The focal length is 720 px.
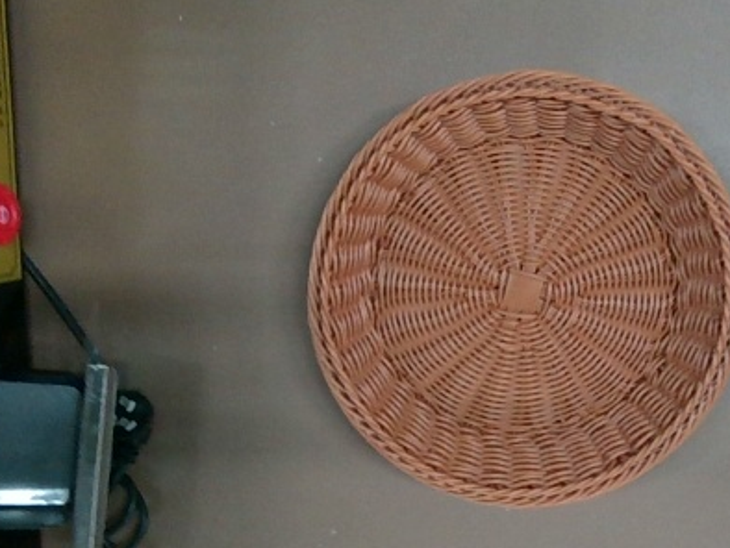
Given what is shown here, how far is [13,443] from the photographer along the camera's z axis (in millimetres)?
522

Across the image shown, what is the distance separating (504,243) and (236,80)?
22.4 centimetres

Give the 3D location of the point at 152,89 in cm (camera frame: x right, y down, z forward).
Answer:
(-15.0, -13.1, 55.3)

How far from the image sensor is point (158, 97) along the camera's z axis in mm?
553

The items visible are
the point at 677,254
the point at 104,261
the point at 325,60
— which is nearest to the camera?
the point at 677,254

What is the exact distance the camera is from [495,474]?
503 mm

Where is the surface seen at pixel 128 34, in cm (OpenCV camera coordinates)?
(-16.5, -16.8, 55.2)

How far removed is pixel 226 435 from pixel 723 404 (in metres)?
0.386

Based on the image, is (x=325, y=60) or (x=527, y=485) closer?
(x=527, y=485)

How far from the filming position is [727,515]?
51.9cm

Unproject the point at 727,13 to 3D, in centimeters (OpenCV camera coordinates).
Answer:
(24.9, -18.0, 48.7)

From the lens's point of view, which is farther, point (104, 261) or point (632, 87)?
point (104, 261)

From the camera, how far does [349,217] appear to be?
1.616ft

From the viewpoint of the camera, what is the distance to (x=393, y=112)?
52.7cm

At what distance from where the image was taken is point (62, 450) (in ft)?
1.722

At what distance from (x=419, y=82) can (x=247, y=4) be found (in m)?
0.132

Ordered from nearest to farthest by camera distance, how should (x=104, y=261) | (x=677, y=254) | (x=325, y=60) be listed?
(x=677, y=254), (x=325, y=60), (x=104, y=261)

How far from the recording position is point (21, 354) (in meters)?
0.575

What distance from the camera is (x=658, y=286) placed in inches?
19.67

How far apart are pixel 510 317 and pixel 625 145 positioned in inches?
5.63

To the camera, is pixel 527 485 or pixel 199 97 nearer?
pixel 527 485

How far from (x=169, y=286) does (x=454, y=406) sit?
23.4cm

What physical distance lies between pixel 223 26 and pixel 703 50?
1.104ft
